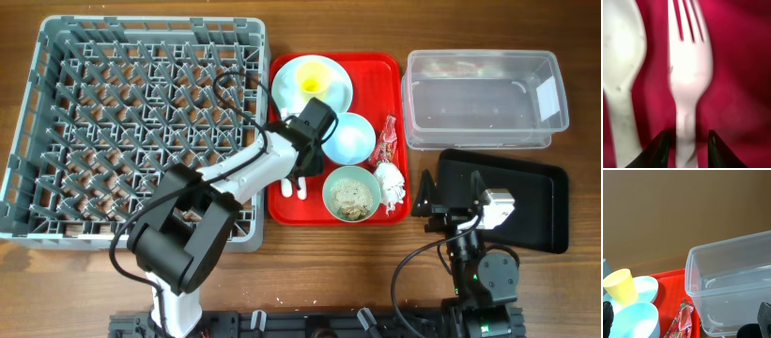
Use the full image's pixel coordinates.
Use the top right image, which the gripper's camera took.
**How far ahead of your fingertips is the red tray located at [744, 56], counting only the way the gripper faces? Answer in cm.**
1.7cm.

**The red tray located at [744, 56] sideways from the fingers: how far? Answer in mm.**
Right 34mm.

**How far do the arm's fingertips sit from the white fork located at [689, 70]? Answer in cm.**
4.3cm.

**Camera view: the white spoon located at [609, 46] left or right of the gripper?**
Left.

